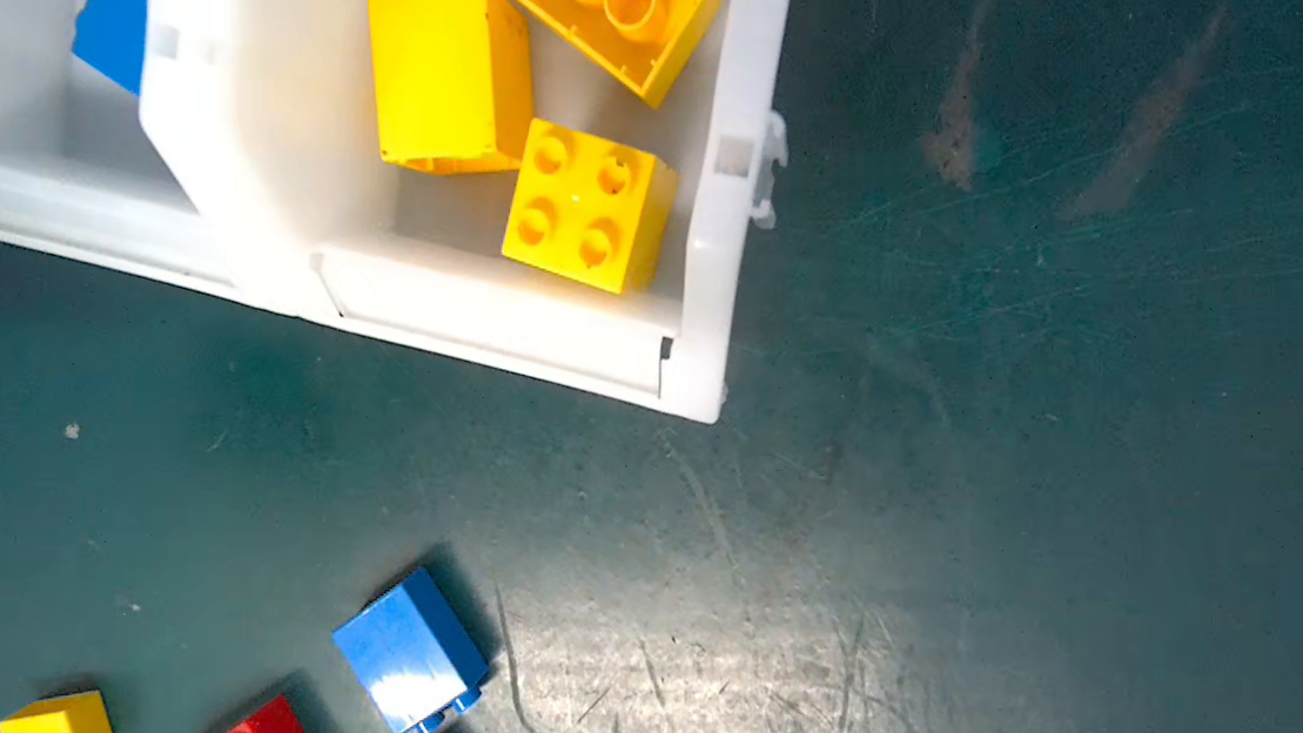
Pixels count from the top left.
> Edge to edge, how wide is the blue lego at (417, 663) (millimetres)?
Roughly 36mm.
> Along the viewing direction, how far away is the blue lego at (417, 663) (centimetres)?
Close to 24.9cm.
